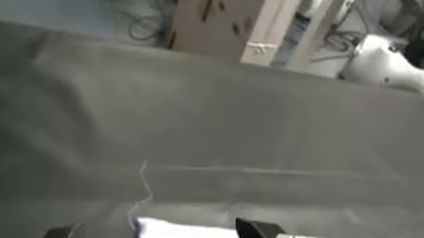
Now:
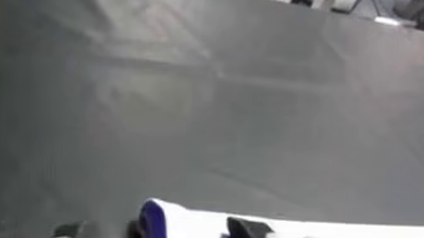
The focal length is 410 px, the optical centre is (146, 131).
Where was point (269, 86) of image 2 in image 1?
[306, 220]
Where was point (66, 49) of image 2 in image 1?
[36, 188]
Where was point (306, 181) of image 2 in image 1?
out of view
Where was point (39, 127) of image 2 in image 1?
out of view
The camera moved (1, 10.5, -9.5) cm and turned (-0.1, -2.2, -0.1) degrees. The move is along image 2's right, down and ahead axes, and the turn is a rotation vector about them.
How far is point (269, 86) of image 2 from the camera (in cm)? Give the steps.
In image 1: (306, 220)
Lens distortion: small
With the camera's turn undone = (306, 220) rotated by (0.1, 2.2, 0.1) degrees = (324, 221)
Parallax in y = 221 - 86 = 135 px
Pixels from centre = 221 - 131 = 90 px
Depth = (focal length · move down - pixels from centre · move ahead) / parallax = (410 · 10.5 - 90 · (-9.5)) / 135 = (4305 - (-855)) / 135 = 5160 / 135 = 38.2 cm
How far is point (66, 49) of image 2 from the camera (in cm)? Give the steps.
In image 1: (36, 188)
Lens distortion: small
With the camera's turn undone = (36, 188) rotated by (0.1, 2.2, 0.1) degrees = (53, 187)
Parallax in y = 187 - 49 = 138 px
Pixels from centre = 187 - 131 = 56 px
Depth = (focal length · move down - pixels from centre · move ahead) / parallax = (410 · 10.5 - 56 · (-9.5)) / 138 = (4305 - (-532)) / 138 = 4837 / 138 = 35.1 cm
